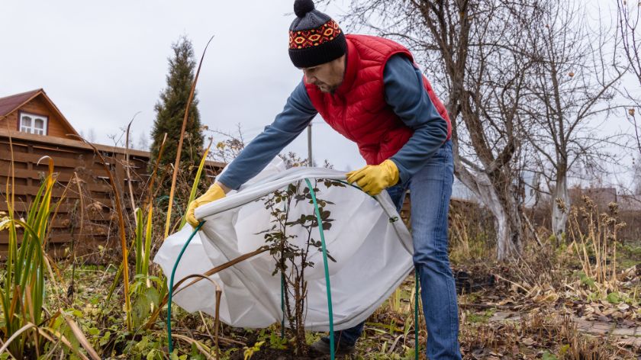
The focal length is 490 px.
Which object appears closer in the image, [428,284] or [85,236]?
[428,284]

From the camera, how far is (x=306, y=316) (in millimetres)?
2045

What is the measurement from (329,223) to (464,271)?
9.16 feet

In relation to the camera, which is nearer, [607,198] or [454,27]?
[454,27]

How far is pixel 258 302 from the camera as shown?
206 cm

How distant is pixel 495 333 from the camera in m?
2.55

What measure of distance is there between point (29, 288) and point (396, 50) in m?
1.51

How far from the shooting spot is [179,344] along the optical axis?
2.13 metres

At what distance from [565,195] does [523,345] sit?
604cm

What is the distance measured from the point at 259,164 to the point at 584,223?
25.4 ft

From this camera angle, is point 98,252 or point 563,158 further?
point 563,158

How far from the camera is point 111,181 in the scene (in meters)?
1.88

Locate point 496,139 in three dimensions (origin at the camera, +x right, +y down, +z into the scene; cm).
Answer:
(203, -46, 561)

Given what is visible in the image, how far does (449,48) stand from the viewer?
17.6 ft

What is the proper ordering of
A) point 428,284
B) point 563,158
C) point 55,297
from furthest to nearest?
point 563,158 → point 55,297 → point 428,284

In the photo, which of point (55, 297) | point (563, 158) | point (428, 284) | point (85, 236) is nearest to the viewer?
point (428, 284)

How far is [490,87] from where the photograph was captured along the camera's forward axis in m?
5.70

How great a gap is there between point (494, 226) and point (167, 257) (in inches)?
180

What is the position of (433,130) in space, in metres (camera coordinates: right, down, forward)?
(0.41, -0.18, 1.76)

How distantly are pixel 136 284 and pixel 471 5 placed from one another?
15.7 feet

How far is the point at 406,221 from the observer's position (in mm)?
4809

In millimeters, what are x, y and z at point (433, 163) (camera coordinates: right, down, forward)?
(428, -62, 1850)

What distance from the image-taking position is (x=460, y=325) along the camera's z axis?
8.96ft
